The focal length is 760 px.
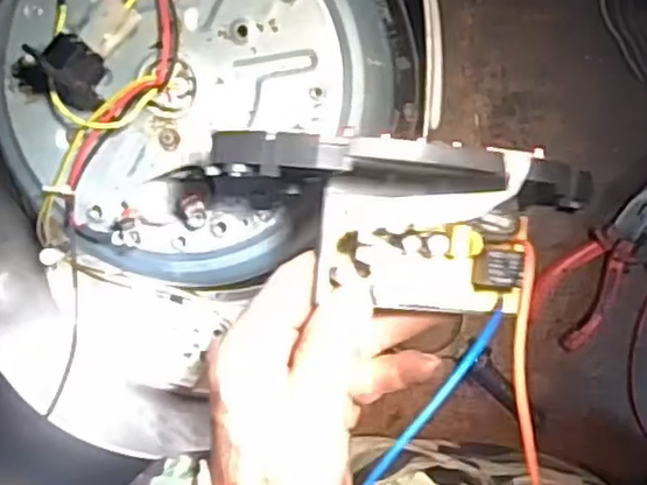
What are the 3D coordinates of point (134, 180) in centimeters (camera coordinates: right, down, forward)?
(-9.7, -3.2, 39.2)

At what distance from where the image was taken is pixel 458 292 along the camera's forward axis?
324mm

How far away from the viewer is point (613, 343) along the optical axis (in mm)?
548

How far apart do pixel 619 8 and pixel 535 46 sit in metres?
0.060

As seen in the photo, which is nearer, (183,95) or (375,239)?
(375,239)

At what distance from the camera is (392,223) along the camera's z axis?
31.4cm

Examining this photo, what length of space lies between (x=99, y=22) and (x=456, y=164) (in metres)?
0.181

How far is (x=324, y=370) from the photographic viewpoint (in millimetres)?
296

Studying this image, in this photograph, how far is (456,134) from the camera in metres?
0.551

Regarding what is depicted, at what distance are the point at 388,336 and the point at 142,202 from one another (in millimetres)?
149

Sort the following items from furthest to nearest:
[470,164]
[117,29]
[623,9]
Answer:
[623,9], [117,29], [470,164]

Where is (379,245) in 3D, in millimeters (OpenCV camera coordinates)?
(23, 1, 316)

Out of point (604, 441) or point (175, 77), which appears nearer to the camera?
point (175, 77)

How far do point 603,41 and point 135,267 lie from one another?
13.88 inches

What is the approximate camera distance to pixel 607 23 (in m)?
0.526

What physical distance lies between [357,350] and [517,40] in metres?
0.323

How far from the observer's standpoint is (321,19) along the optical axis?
36.9 cm

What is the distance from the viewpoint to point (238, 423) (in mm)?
292

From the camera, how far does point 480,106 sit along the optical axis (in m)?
0.545

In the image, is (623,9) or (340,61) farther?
(623,9)

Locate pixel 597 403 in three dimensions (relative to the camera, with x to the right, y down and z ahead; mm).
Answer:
(199, 117, 552)

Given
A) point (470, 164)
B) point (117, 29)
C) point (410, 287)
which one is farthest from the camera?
point (117, 29)

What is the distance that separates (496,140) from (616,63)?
0.314ft
